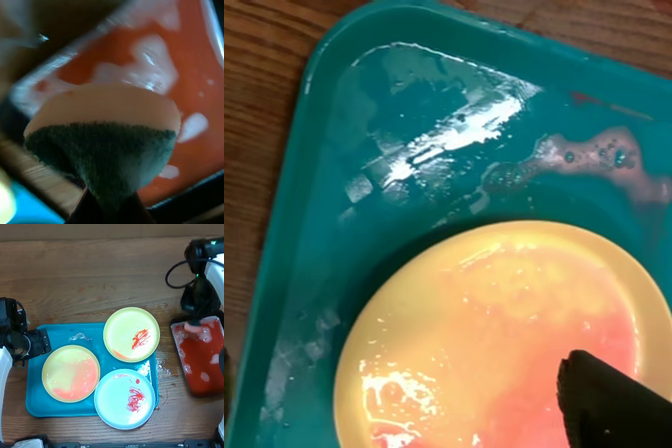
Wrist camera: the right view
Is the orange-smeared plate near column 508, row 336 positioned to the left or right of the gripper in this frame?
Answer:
Right
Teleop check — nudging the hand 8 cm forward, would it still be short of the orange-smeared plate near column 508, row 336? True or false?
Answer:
True
